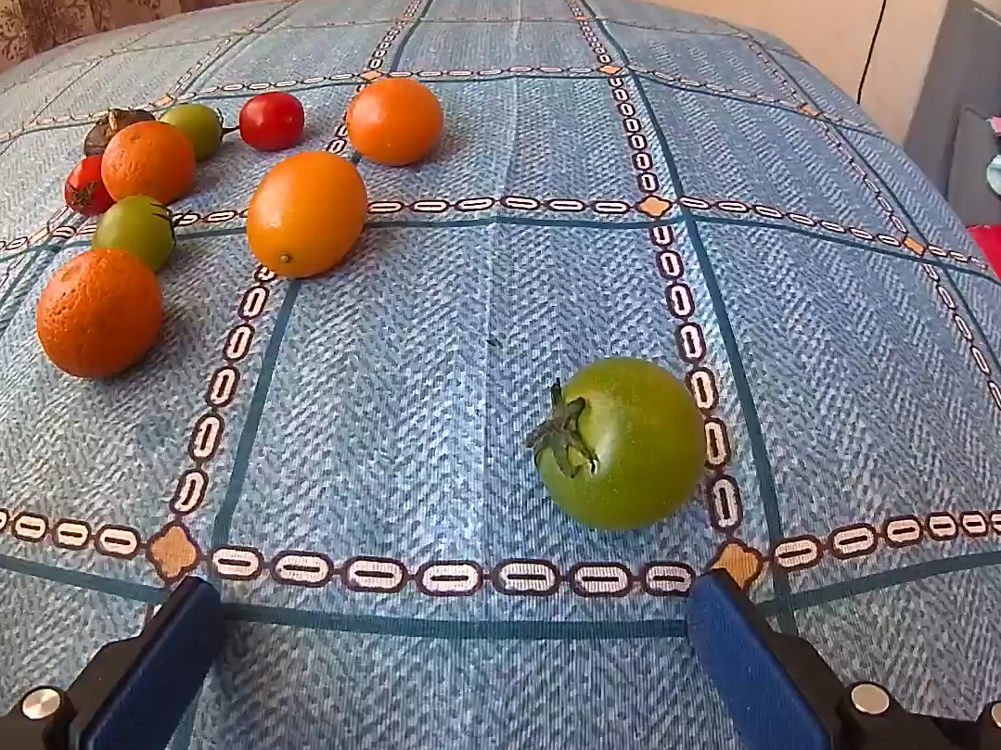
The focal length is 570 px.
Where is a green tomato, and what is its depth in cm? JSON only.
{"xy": [622, 444], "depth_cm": 9.9}
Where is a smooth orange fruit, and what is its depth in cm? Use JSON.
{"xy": [307, 209], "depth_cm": 15.1}
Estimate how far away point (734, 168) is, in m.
0.203
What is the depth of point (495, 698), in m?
0.099
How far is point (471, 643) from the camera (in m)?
0.106
